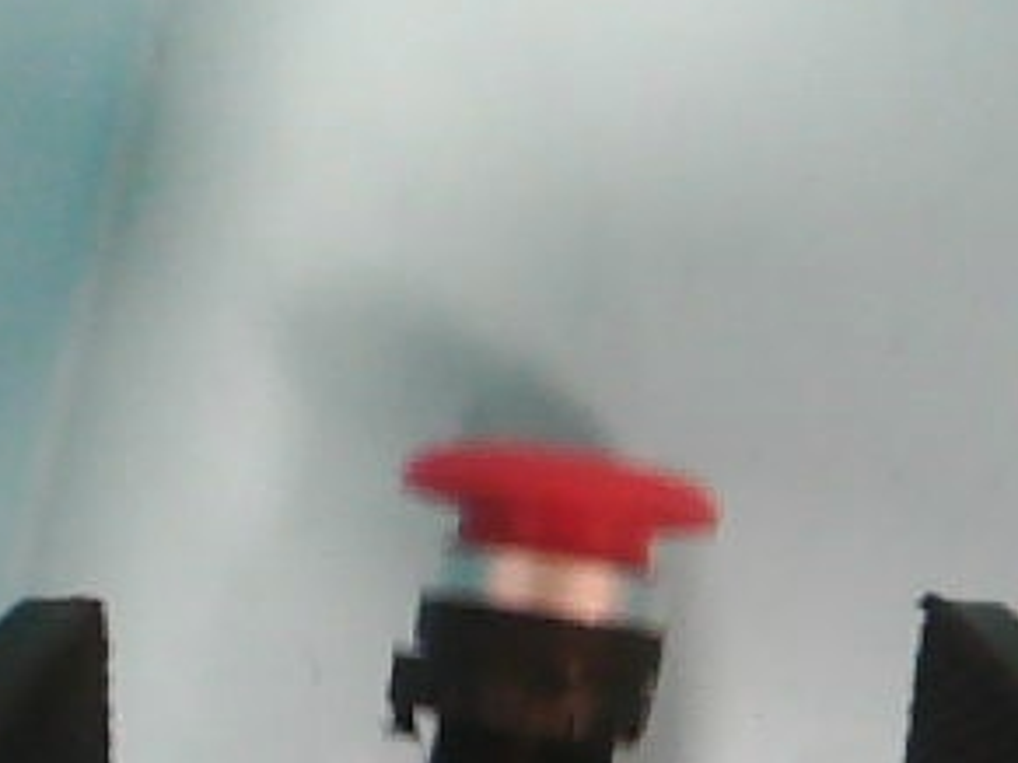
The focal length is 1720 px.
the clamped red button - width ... 12 millimetres
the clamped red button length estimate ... 40 millimetres
